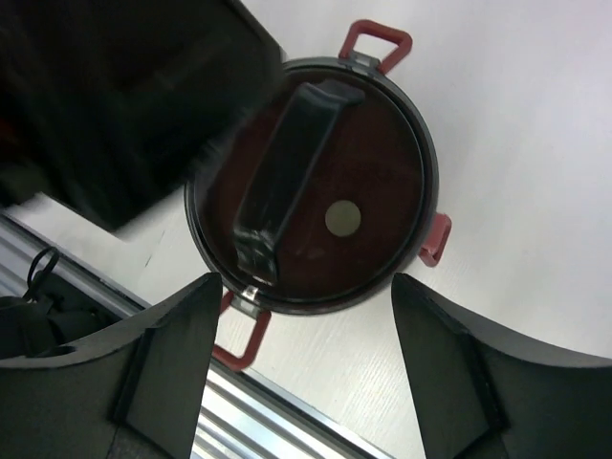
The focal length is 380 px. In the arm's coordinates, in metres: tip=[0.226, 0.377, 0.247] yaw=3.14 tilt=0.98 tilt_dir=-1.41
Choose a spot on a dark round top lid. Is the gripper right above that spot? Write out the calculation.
Dark round top lid: at (309, 212)
Where the gripper would land: (331, 278)
Offset right in the image ~ -0.013 m
Offset up in the image ~ 0.037 m
Image right, in the arm's axes = (cos(yaw), sin(yaw)) = (cos(3.14), sin(3.14)) = (-1.000, 0.002)
Image up, in the arm's axes = (-sin(yaw), cos(yaw)) = (-0.002, -1.000)
Move = offset right * image right + offset up * image up = -0.013 * (-1.000, 0.002) + 0.037 * (-0.002, -1.000) = (0.013, -0.037) m
Target = tip + move = (0.226, 0.377) + (0.013, -0.037) = (0.239, 0.340) m
Distance to move = sqrt(0.013**2 + (-0.037)**2) = 0.039 m
Lined up (within 0.02 m)? 0.039 >= 0.02, so no
